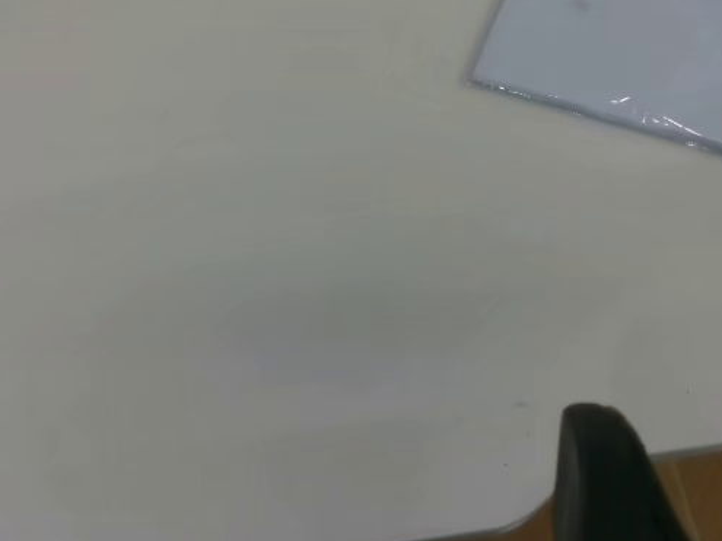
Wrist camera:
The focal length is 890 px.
The point at (x=213, y=409) lies at roughly 19.1 in from the camera.
The estimated distance from the point at (x=213, y=409) to the point at (x=61, y=115) is 8.5 in.
The point at (x=651, y=59) appears at a camera distance of 22.2 in.
The distance from the camera to the point at (x=531, y=444) comes out to 18.6 in.
The z-distance from the camera to the point at (x=406, y=305) is 20.0 in.
The point at (x=9, y=407) and the point at (x=61, y=115) differ in depth, and the closer of them is the point at (x=9, y=407).
The point at (x=461, y=534) has a depth from the camera of 17.9 in.
The actual distance between the point at (x=651, y=59) and the point at (x=9, y=407) is close to 17.0 in.
